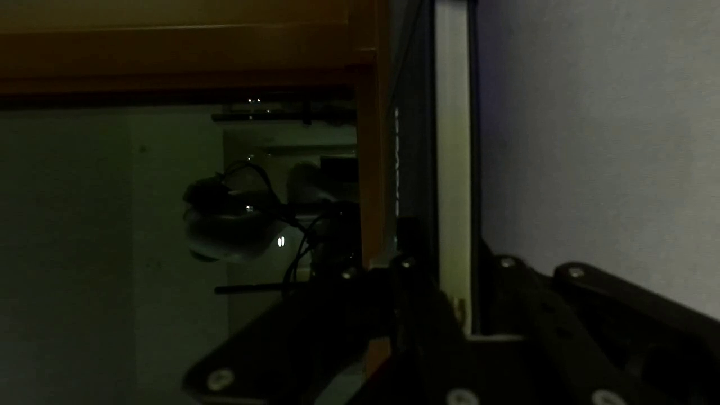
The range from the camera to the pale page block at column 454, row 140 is 0.4 feet.
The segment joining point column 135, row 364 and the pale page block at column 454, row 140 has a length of 14.5 feet.
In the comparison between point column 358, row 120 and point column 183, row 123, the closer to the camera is point column 358, row 120.
